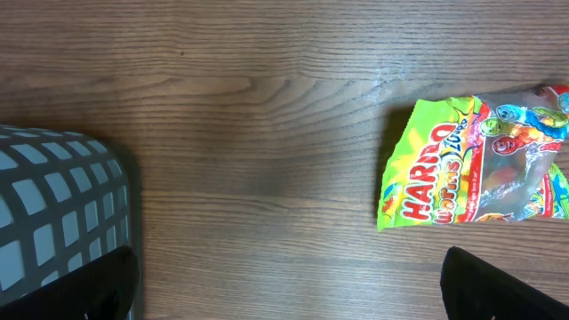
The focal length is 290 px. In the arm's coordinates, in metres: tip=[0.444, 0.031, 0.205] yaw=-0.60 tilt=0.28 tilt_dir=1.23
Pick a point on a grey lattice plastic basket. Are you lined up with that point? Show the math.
Grey lattice plastic basket: pixel (66, 210)
Going straight down, the gripper lands at: (299, 156)
Offset right in the image: about -0.156 m
Offset up in the image: about -0.020 m
Image right, in the arm's axes = (cos(yaw), sin(yaw)) = (cos(-0.60), sin(-0.60)) = (0.825, -0.565)
Image up, in the arm's axes = (-sin(yaw), cos(yaw)) = (0.565, 0.825)
Move = offset right * image right + offset up * image up = -0.156 * (0.825, -0.565) + (-0.020) * (0.565, 0.825) = (-0.140, 0.072) m
Goal = tip + move = (0.444, 0.031) + (-0.140, 0.072) = (0.304, 0.103) m
Length of the move = sqrt((-0.140)^2 + 0.072^2) = 0.157 m
Lined up (within 0.02 m)? 0.157 >= 0.02, so no
